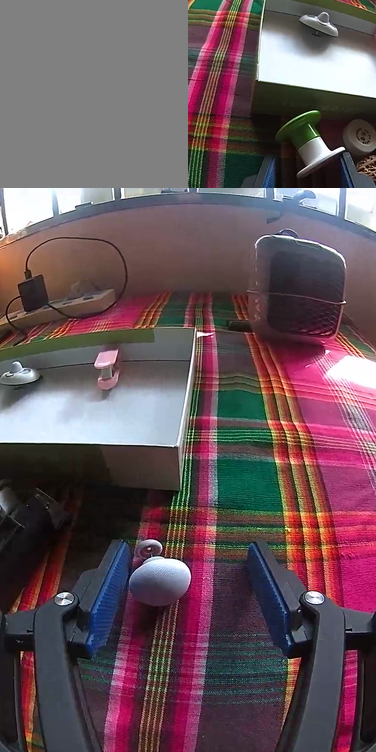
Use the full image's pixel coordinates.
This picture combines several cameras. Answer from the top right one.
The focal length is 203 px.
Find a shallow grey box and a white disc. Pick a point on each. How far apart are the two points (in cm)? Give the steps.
Shallow grey box: pixel (339, 99), depth ~ 13.5 cm
White disc: pixel (360, 136), depth ~ 13.7 cm
Offset across the image ~ 3.0 cm
Depth offset = 13.7 - 13.5 = 0.2 cm
Total distance = sqrt(offset across the image**2 + depth offset**2) = sqrt(3.0**2 + 0.2**2) = 3.0 cm
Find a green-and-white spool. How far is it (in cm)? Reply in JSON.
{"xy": [307, 138], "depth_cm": 11.8}
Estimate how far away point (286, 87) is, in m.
0.120
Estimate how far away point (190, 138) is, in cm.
11.7
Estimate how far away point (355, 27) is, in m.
0.248
